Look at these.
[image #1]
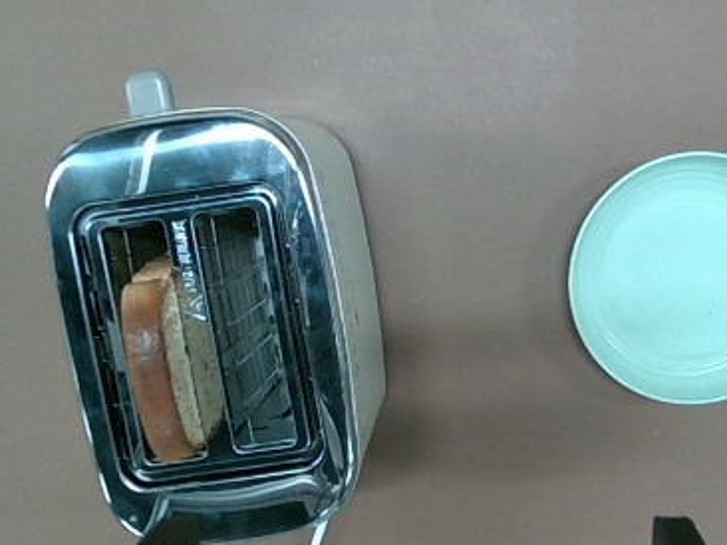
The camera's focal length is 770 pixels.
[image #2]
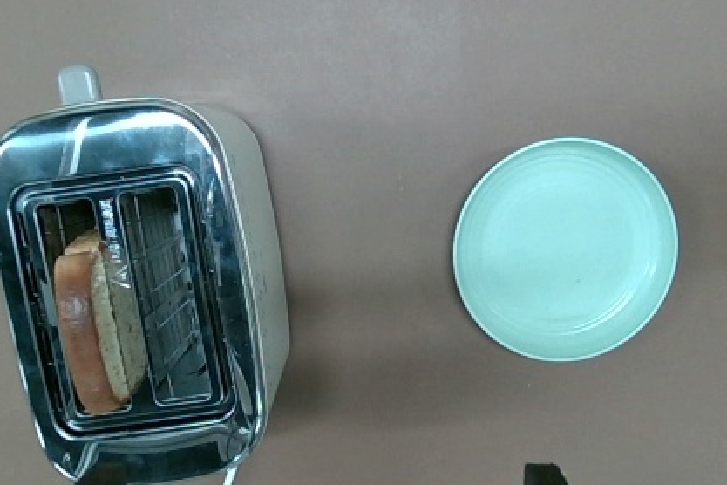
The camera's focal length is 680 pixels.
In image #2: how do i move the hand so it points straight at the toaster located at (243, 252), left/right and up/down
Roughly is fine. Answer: left by 0.07 meters, then up by 0.02 meters
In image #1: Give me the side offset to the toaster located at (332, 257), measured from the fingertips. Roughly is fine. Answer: left by 0.07 meters
